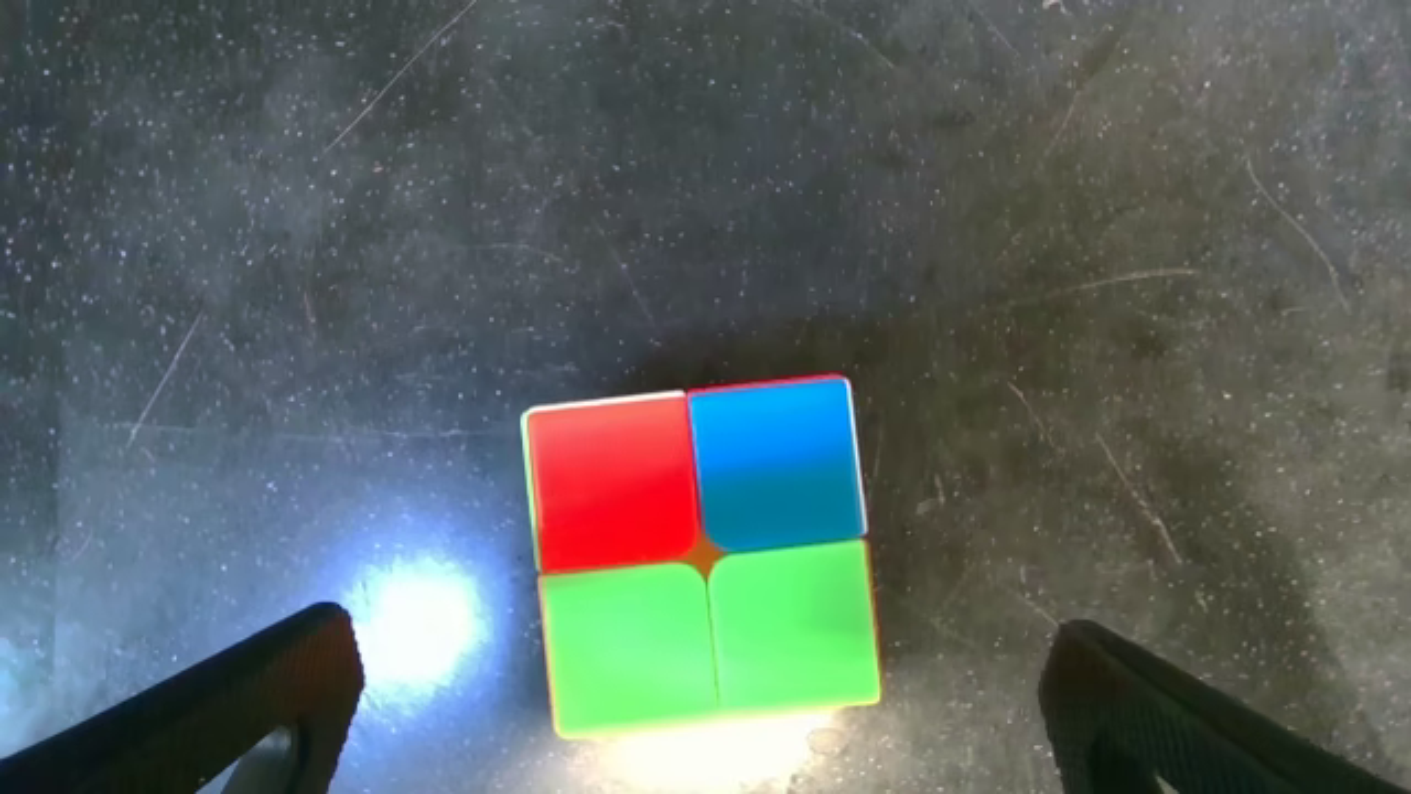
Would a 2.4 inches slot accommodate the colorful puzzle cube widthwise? yes
